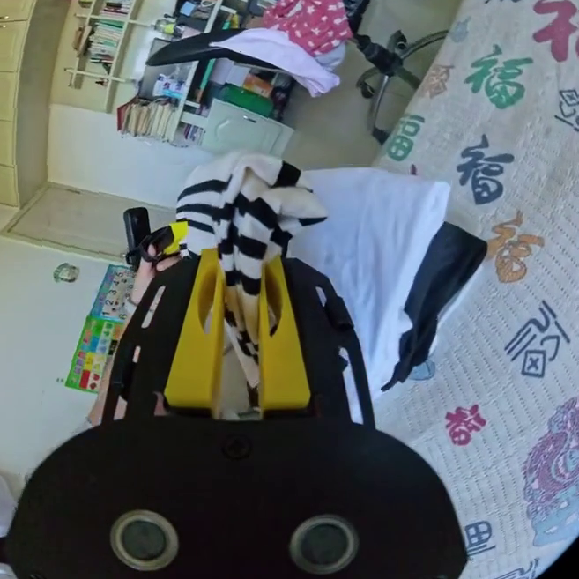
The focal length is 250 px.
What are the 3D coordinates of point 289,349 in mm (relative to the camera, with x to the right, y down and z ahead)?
(0, 18, 76)

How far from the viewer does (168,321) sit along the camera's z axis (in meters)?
0.08

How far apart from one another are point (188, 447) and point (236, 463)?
0.01 metres

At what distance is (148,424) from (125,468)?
0.01 metres

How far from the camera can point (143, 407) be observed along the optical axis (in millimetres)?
54

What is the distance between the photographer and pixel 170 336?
0.07 meters

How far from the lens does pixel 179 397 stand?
5.9 cm

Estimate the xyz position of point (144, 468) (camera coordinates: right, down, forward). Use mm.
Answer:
(-28, 40, 40)

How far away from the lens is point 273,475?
4.5 cm

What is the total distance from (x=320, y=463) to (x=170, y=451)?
32 mm

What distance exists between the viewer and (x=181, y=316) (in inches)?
3.08

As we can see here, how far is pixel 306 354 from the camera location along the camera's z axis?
75 millimetres

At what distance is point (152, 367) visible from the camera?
0.06 metres

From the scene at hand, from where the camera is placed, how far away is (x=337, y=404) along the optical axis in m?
0.07

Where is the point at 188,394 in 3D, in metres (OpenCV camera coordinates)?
(-0.026, 0.029, 0.060)
